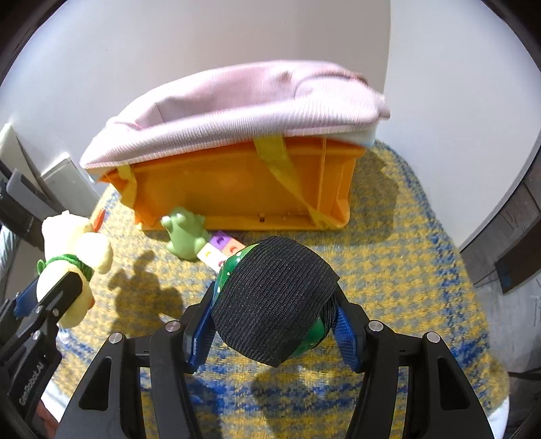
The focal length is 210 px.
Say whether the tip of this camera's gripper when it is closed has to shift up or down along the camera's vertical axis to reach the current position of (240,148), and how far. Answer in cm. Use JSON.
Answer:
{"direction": "up", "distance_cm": 9.3}

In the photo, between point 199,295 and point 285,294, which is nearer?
point 285,294

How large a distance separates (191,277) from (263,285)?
0.161 metres

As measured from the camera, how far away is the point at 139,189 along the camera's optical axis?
18.1 centimetres

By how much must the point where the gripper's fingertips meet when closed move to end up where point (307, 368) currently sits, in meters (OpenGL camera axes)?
(0.028, -0.080, -0.016)

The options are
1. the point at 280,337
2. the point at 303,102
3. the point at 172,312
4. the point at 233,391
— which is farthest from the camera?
the point at 172,312

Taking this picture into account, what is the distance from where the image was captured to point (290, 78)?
0.194 m

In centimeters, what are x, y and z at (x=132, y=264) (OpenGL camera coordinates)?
(-17.8, -4.4, -21.7)

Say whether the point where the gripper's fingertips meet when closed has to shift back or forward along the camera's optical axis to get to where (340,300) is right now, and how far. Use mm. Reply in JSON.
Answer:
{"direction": "back", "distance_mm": 38}

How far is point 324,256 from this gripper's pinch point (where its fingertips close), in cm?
9.1

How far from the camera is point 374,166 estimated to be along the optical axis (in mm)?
271

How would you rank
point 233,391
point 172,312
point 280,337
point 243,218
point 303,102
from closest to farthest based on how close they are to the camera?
point 280,337 < point 303,102 < point 233,391 < point 172,312 < point 243,218

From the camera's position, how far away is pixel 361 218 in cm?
22.1

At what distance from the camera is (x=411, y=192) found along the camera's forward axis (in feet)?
0.772

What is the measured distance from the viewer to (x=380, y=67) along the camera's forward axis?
0.865ft

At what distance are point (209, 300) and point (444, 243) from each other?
25.2 centimetres

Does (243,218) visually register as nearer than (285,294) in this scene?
No

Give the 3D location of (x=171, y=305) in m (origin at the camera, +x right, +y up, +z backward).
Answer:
(-0.106, -0.078, -0.189)

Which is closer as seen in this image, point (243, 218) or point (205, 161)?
point (205, 161)

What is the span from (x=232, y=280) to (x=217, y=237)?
0.144 metres

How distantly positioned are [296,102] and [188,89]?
0.195 metres

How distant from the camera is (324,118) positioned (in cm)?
10.9

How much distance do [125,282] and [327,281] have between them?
9.61 inches

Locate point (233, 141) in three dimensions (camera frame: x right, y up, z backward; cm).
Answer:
(-2.5, 5.7, -12.2)

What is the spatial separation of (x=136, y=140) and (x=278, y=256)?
14.1 cm

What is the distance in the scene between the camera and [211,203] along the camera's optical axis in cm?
21.1

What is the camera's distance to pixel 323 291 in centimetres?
7.4
